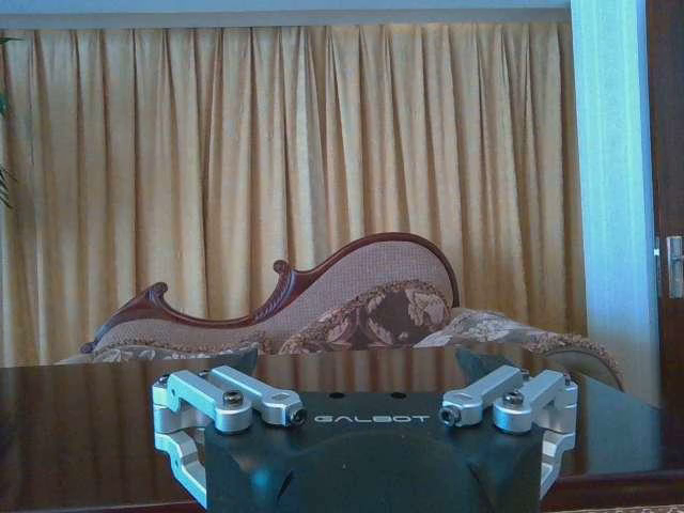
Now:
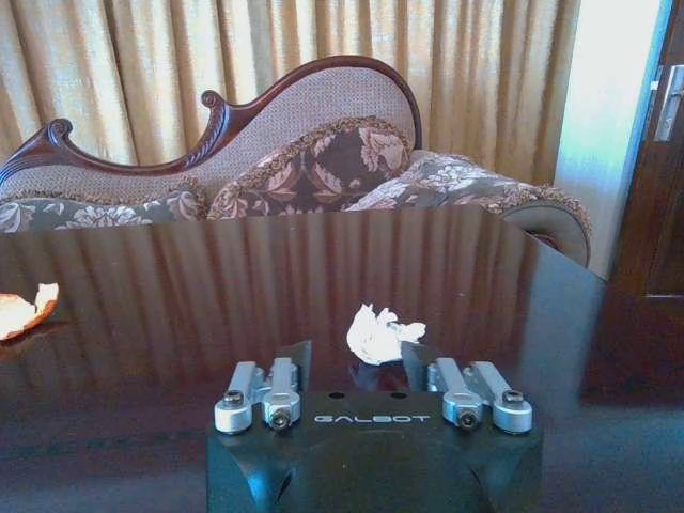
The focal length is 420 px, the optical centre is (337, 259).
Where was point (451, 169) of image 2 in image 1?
[488, 322]
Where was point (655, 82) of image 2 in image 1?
[656, 250]
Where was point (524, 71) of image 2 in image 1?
[543, 240]
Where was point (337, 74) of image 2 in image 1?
[384, 246]
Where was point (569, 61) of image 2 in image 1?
[581, 232]
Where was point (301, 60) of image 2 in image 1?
[352, 236]
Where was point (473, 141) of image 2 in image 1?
[506, 300]
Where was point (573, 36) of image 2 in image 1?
[581, 213]
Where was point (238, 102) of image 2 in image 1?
[302, 268]
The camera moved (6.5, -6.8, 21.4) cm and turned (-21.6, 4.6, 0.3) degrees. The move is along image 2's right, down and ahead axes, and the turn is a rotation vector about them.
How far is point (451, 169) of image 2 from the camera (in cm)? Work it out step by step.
Match in image 1: (488, 322)
Lens distortion: small
With the camera's turn undone = (488, 322) rotated by (21.6, -4.6, -0.3) degrees = (452, 161)
Shift in y = 161 - 169 = -8 px, too small to triangulate
Depth by eye ≈ 128.4 cm
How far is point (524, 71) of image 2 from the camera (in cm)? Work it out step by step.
Match in image 1: (543, 240)
Lens distortion: small
With the camera's turn undone = (543, 240) rotated by (21.6, -4.6, -0.3) degrees = (519, 73)
Shift in x = 519 - 524 = -5 px, too small to triangulate
Depth by eye ≈ 222.5 cm
